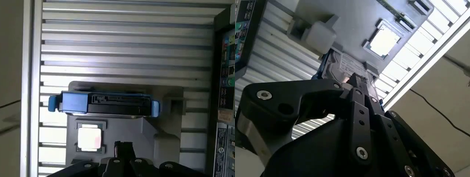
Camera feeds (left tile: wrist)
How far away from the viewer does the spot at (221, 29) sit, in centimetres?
31.0 centimetres
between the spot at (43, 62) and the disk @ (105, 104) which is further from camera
The spot at (43, 62)
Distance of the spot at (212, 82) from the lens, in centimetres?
33.4 centimetres
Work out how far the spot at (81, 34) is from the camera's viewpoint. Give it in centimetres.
33.8 centimetres
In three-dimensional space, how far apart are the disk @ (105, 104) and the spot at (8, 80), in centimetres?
115.9 centimetres
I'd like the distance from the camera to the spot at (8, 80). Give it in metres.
1.112 metres
